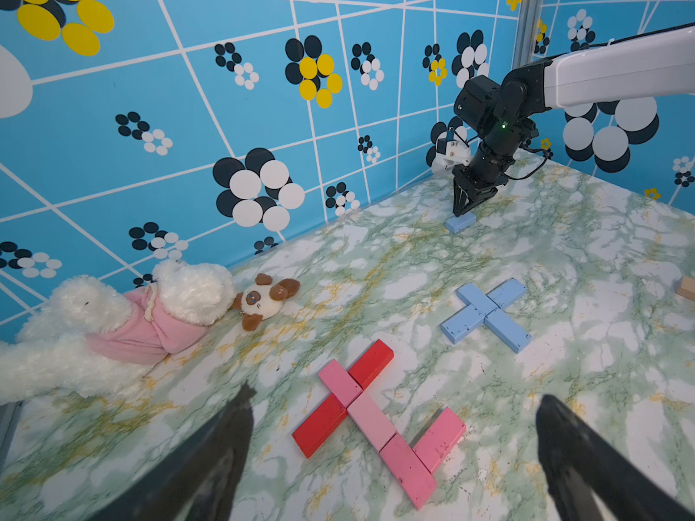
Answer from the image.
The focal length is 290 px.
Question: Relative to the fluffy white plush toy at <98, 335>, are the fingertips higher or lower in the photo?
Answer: lower

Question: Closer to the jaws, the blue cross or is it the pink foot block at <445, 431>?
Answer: pink foot block

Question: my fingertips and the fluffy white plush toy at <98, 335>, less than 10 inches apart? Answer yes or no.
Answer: no

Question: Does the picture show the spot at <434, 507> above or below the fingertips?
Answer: below

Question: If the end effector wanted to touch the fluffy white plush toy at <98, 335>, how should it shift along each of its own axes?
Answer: left: 13.6 inches, down: 6.2 inches, forward: 7.9 inches

